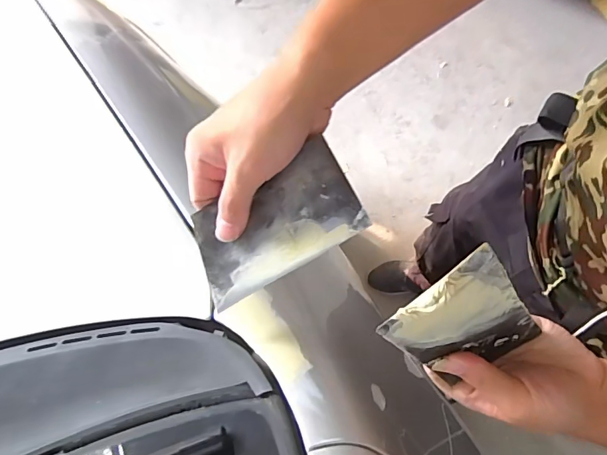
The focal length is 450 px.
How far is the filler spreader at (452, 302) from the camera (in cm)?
28.2
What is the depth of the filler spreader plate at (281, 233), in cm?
33.4
